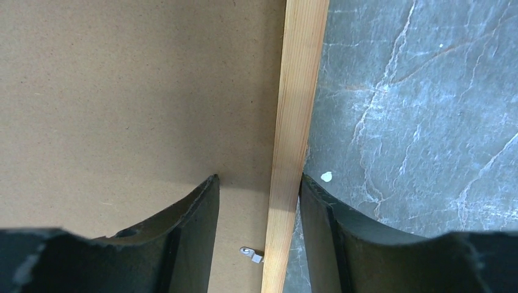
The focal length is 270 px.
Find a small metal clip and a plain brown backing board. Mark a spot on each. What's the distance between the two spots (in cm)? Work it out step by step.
Small metal clip: at (247, 251), depth ≈ 18.4 cm
Plain brown backing board: at (139, 79), depth ≈ 13.4 cm
Offset across the image ≈ 11.9 cm
Depth offset = 18.4 − 13.4 = 5.0 cm
Total distance = √(offset across the image² + depth offset²) = √(11.9² + 5.0²) = 12.9 cm
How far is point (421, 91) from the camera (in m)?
0.122
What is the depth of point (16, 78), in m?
0.144
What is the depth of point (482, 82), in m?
0.117
